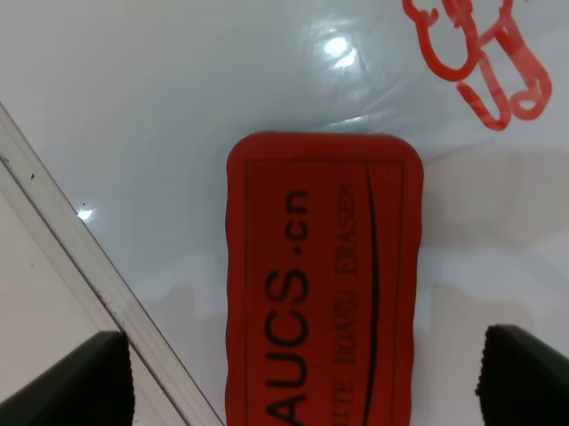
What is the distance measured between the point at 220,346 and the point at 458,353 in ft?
0.268

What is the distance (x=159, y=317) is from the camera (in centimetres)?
18.9

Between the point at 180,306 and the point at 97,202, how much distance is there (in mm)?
45

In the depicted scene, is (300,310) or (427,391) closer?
(300,310)

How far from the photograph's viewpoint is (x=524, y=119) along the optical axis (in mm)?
169

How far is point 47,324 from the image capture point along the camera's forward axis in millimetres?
193

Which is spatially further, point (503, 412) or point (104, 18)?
point (104, 18)

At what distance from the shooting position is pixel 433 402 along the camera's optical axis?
0.618ft

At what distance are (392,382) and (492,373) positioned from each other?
54mm

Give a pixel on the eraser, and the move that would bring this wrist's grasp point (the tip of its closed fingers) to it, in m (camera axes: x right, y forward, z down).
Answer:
[324,276], offset (0.007, 0.036, -0.012)

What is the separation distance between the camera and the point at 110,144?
0.179m

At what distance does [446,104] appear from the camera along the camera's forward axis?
6.69 inches

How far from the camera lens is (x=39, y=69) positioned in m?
0.176

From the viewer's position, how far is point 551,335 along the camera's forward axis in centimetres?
18.1

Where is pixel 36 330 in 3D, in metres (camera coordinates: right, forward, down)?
(-0.090, 0.193, 0.041)

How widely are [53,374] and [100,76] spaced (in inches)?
4.23

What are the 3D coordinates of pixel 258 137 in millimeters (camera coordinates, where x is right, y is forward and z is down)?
(-9, 156, -23)

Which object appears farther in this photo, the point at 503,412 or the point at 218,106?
the point at 218,106
